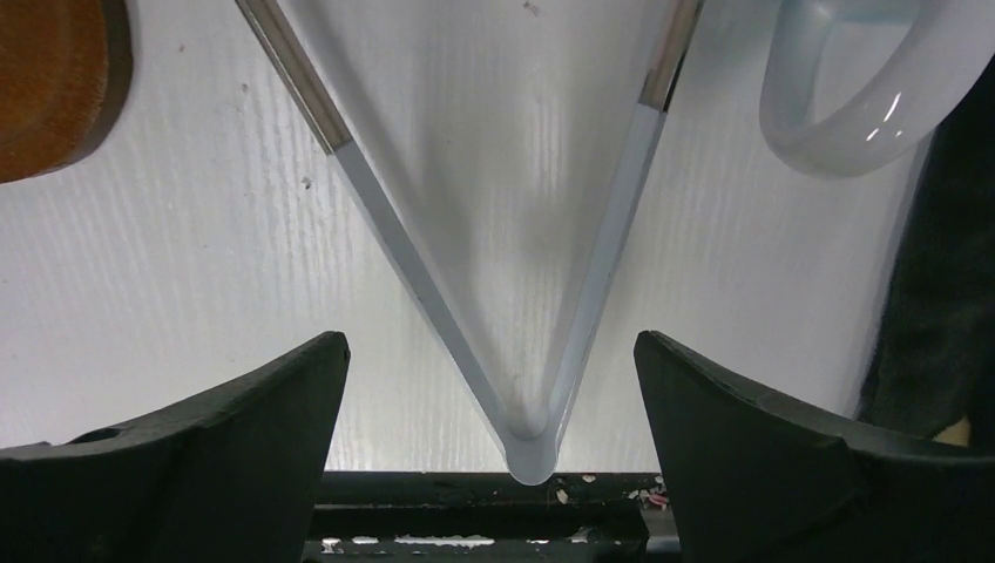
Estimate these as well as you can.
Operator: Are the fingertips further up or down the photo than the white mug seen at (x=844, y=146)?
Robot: Down
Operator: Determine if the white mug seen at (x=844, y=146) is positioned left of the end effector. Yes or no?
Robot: No
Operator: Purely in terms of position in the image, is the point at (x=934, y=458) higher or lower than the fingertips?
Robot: Lower
